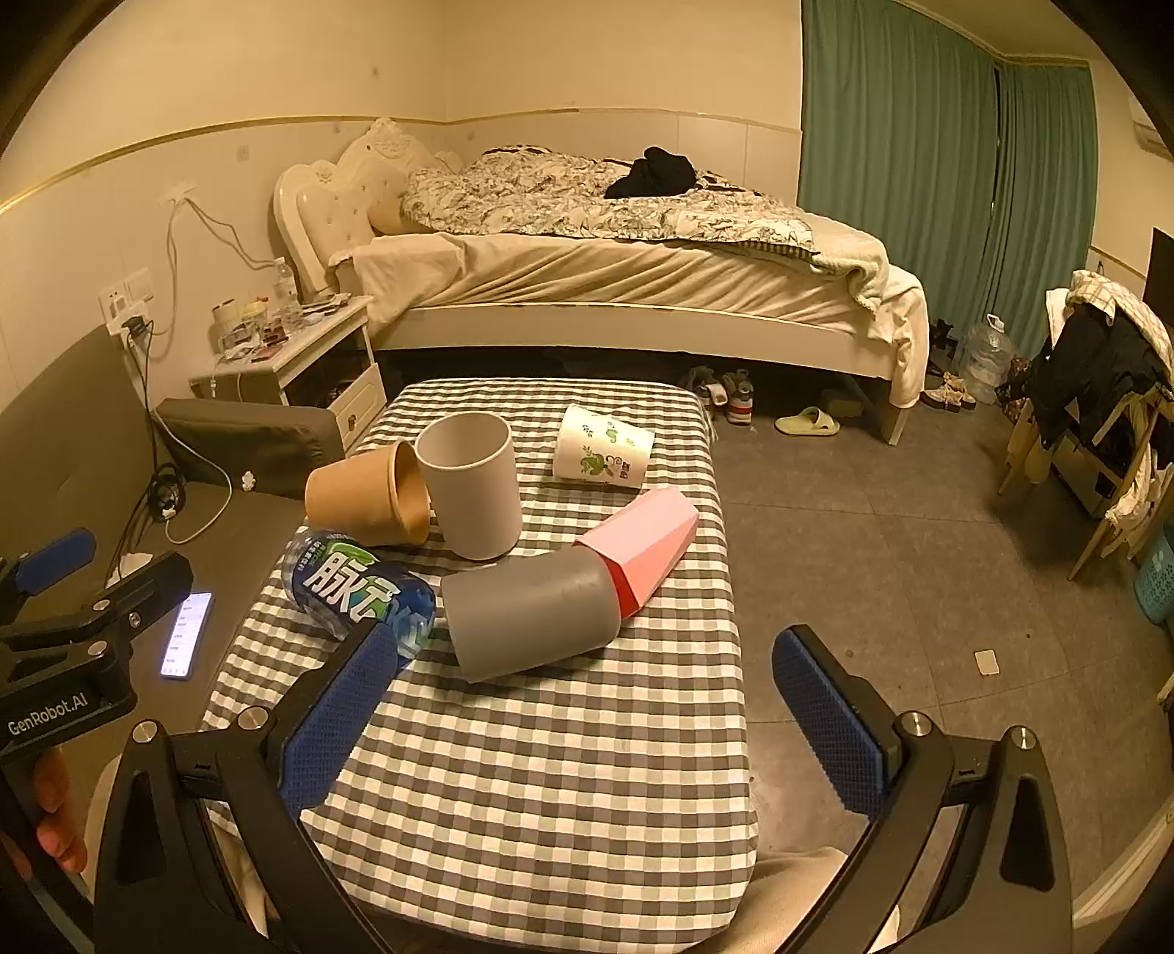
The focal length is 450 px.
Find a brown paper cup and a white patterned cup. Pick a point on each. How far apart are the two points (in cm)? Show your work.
Brown paper cup: at (371, 494), depth ≈ 31.6 cm
White patterned cup: at (606, 445), depth ≈ 38.6 cm
Offset across the image ≈ 18.4 cm
Depth offset = 38.6 - 31.6 = 7.0 cm
Straight-line distance = √(offset across the image² + depth offset²) = √(18.4² + 7.0²) = 19.7 cm
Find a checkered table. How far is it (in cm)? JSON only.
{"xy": [558, 771], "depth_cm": 23.2}
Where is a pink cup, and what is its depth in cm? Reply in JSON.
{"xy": [646, 547], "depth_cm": 29.5}
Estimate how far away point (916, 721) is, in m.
0.061
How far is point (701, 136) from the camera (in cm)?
190.3
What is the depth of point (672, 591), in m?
0.332
